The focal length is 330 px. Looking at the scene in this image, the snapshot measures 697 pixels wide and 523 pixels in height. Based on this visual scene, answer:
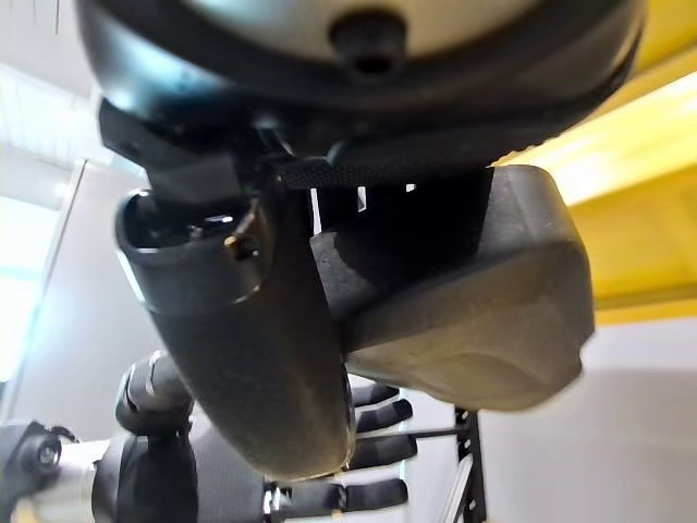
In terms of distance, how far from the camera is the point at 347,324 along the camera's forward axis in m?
0.079

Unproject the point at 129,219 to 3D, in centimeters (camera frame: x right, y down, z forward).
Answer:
(-4.1, -1.0, 6.1)

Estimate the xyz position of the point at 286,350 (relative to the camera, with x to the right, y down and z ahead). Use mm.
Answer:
(-12, 16, 67)

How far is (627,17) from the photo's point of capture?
0.048m

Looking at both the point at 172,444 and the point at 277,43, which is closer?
the point at 277,43

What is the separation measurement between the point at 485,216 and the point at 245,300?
56 millimetres

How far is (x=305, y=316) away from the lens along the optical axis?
69mm

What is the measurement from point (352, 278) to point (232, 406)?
40 mm

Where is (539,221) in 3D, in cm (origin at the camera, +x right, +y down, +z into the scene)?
(4.1, -1.1, 7.1)

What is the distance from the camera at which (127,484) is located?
224 millimetres

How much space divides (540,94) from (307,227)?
49 millimetres

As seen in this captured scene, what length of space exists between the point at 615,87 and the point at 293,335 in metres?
0.072

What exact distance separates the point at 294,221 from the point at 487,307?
0.047 m

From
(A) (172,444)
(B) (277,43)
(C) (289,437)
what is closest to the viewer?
(B) (277,43)

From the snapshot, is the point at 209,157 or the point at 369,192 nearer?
the point at 209,157

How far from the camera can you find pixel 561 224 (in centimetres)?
7.1

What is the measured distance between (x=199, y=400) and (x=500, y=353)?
0.239 feet

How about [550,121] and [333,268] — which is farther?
[333,268]

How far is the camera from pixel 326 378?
0.074m

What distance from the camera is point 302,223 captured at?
0.069 m

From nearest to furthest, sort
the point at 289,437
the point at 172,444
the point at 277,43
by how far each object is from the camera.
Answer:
1. the point at 277,43
2. the point at 289,437
3. the point at 172,444

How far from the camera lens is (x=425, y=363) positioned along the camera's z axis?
88mm

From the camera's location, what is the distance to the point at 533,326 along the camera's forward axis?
0.255ft
